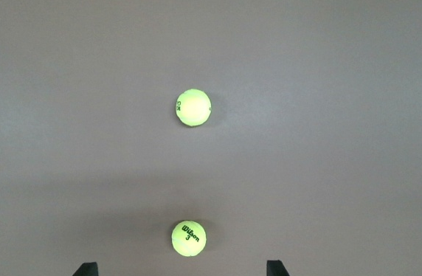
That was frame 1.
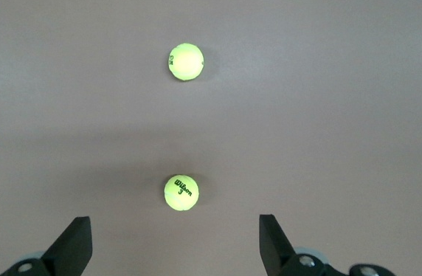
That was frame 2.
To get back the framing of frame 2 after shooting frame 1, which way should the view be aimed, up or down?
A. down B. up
A
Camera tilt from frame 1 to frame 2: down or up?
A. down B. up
A
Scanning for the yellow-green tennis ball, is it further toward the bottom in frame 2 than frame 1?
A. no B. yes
A
